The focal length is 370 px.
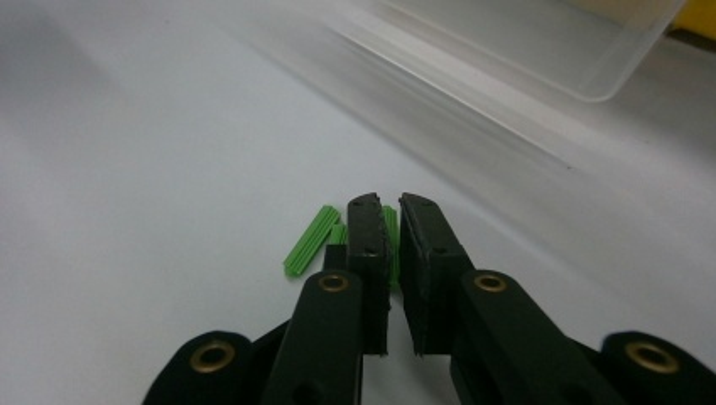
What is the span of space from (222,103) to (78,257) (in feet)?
0.252

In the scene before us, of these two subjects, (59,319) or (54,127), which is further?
(54,127)

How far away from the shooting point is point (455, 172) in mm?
126

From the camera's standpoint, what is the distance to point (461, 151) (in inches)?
5.10

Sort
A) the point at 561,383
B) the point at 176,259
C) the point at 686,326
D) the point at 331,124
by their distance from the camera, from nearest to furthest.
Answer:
the point at 561,383 → the point at 686,326 → the point at 176,259 → the point at 331,124

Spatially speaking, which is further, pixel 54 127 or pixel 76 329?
pixel 54 127

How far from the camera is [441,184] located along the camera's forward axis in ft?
0.407

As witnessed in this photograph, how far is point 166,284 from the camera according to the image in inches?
4.60

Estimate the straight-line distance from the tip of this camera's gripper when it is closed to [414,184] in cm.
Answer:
2.1

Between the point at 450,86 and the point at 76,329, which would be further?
the point at 450,86

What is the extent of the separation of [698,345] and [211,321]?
0.434 feet

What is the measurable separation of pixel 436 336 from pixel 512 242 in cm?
5.2

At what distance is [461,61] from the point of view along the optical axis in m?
0.150

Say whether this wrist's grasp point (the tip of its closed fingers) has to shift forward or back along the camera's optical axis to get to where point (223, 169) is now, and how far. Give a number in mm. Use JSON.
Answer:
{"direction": "forward", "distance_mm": 24}

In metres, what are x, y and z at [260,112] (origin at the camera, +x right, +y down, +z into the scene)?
(-0.039, -0.036, 0.148)

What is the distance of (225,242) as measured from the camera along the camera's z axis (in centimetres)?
12.2

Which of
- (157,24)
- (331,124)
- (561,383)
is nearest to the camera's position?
(561,383)

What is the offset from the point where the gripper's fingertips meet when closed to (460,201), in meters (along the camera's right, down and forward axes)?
(0.025, -0.007, 0.008)

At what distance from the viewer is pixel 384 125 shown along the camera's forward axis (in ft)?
0.455

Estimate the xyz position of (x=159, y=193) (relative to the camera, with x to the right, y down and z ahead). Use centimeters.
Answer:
(-7.3, -0.3, 13.4)

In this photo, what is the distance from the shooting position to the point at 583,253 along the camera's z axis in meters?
0.108

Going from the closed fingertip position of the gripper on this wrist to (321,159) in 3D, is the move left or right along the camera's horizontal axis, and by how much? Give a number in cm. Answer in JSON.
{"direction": "left", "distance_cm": 2.2}

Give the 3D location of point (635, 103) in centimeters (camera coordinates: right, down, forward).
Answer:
(10.1, -3.6, 13.1)

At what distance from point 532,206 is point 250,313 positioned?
0.308 ft

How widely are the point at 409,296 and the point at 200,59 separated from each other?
14.7cm

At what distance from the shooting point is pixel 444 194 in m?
0.122

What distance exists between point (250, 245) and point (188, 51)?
0.357 feet
